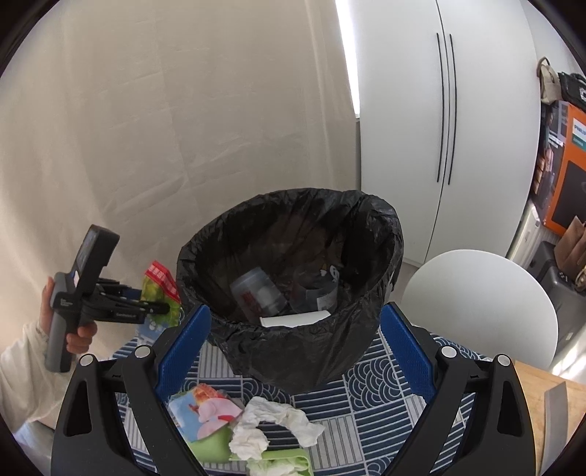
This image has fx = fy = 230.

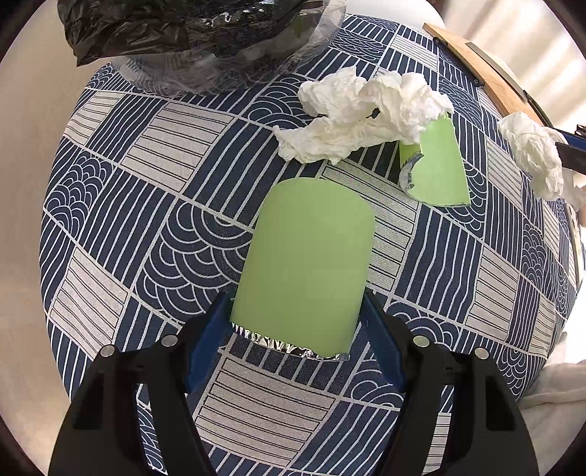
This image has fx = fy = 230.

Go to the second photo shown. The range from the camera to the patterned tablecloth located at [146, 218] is 13.1 cm.
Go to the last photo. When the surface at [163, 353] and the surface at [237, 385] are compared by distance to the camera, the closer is the surface at [163, 353].
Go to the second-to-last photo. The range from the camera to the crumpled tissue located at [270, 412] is 21.6 cm.
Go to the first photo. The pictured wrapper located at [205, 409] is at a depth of 21.2 cm.
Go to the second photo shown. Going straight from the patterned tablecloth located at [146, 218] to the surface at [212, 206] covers 4.9 cm.
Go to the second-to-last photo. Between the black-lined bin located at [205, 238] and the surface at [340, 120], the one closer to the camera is the black-lined bin located at [205, 238].
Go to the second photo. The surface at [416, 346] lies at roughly 6.8 cm from the camera.
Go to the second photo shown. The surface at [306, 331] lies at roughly 8.6 cm from the camera.
